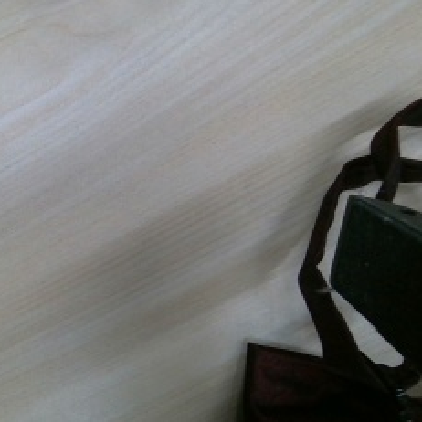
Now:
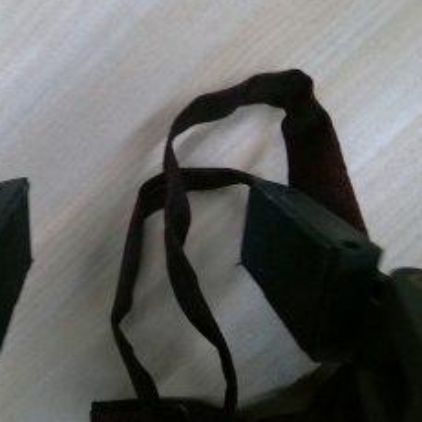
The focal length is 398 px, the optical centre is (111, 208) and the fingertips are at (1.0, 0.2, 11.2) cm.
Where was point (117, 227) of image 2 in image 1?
[309, 197]
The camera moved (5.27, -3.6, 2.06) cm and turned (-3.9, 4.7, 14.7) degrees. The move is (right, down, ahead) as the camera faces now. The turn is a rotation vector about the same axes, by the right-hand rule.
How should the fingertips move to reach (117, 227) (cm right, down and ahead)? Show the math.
Same point in image 1: (309, 197)
Lens distortion: small
Without the rotation = (309, 197) rotated by (3.9, -4.7, -14.7) degrees = (259, 126)
Parallax in x = 259 − 117 = 142 px
Pixels from centre = 259 − 111 = 148 px
Depth = (focal length × move right − pixels from centre × move ahead) / parallax = (398 × 5.27 − 148 × 2.06) / 142 = (2097.46 − 304.88) / 142 = 1792.58 / 142 = 12.6 cm
Right of the camera = (x − centre x) × depth / focal length = (117 − 111) × 12.6 / 398 = 0.2 cm
Down from the camera = (y − centre y) × depth / focal length = (227 − 208) × 12.6 / 398 = 0.6 cm
Offset = (right, down, depth) − fingertips = (0.2, 0.6, 12.6) − (1.0, 0.2, 11.2) = (-0.8, 0.4, 1.4) cm
Between the fingers? maybe
